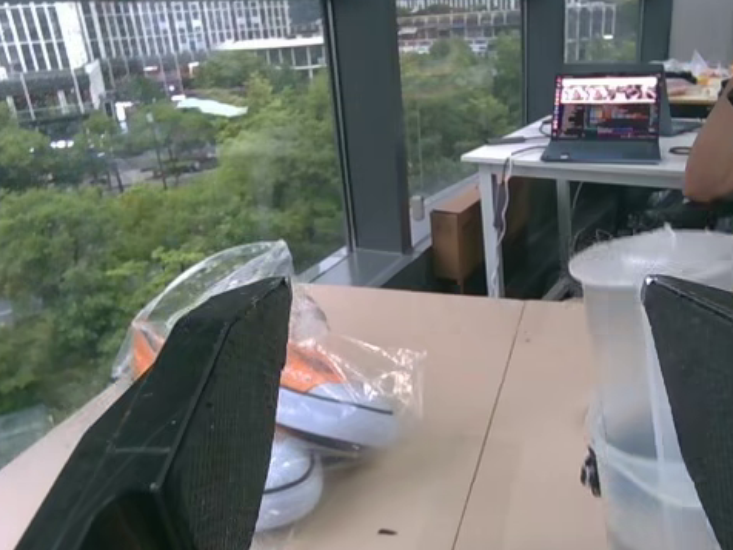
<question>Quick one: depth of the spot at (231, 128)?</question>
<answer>Around 51.4 inches.</answer>
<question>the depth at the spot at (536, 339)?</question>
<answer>It's roughly 24.1 inches from the lens.</answer>
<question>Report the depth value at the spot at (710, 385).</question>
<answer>Roughly 3.1 inches.</answer>
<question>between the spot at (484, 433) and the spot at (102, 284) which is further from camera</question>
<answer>It's the spot at (102, 284).</answer>
